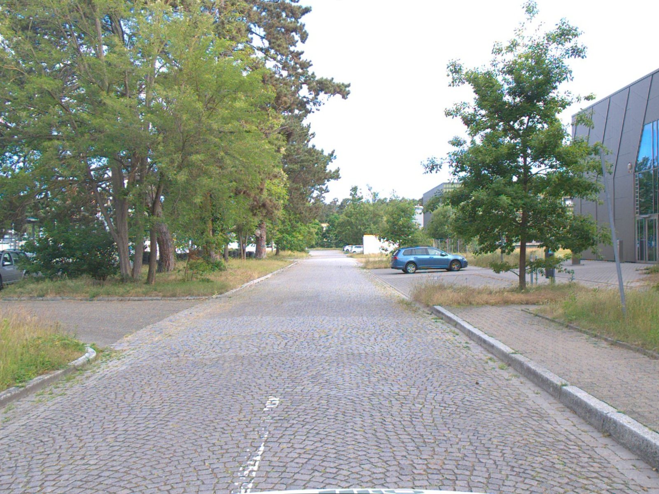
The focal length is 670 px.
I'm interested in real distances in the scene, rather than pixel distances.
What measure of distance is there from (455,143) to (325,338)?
814cm

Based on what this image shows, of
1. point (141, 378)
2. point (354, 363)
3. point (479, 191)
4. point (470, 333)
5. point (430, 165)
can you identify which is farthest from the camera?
point (430, 165)

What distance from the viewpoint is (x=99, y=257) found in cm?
2571

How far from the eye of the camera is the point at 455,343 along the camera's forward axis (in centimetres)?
1077

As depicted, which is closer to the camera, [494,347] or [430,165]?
[494,347]

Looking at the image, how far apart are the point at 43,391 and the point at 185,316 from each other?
8.01 meters

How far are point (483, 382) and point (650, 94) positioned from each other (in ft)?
110

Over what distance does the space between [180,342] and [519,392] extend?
5.94 meters

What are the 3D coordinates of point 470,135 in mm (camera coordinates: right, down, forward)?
(3626, -2728, 17005)

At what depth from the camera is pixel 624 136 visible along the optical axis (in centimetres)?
3958

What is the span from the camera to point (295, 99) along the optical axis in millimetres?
33273

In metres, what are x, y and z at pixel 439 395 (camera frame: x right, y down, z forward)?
(1.17, 1.51, 7.07)

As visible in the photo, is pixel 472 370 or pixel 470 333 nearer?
pixel 472 370

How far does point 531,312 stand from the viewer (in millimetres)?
13688

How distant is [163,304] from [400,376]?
12.3 m

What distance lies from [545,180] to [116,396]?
12934 millimetres

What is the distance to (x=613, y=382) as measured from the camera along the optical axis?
707cm

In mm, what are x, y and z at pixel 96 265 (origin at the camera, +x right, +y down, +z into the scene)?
(-8465, 643, 24217)

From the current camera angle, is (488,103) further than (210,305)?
No

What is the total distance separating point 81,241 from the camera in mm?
22751

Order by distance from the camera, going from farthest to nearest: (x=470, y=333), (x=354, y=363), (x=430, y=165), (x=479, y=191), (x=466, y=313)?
(x=430, y=165), (x=479, y=191), (x=466, y=313), (x=470, y=333), (x=354, y=363)

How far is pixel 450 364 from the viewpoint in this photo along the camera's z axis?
29.1ft

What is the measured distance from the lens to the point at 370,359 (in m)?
9.14
